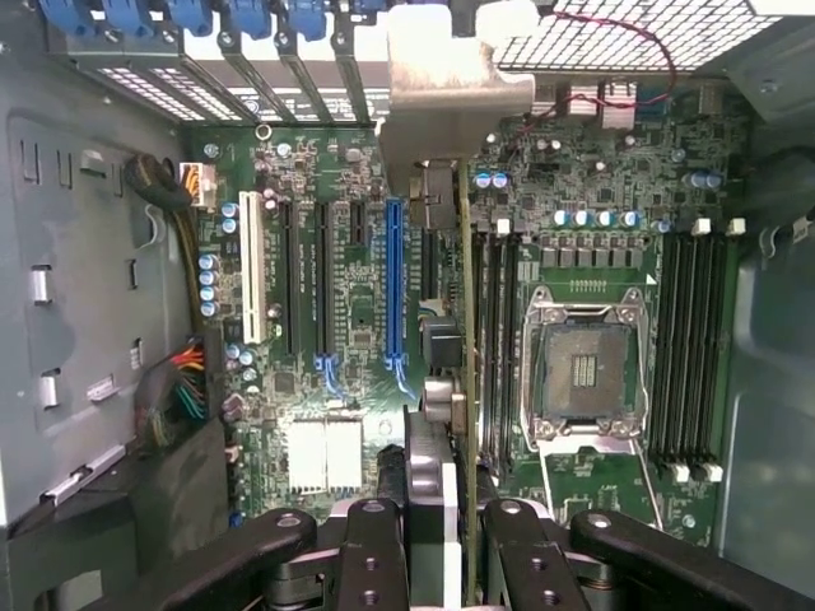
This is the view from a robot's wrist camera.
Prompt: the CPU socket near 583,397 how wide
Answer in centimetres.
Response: 7.4 cm

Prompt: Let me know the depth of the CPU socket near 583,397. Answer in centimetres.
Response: 30.5 cm

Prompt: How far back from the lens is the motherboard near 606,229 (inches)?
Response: 11.6 in

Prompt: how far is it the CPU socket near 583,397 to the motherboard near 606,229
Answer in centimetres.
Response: 10.2 cm

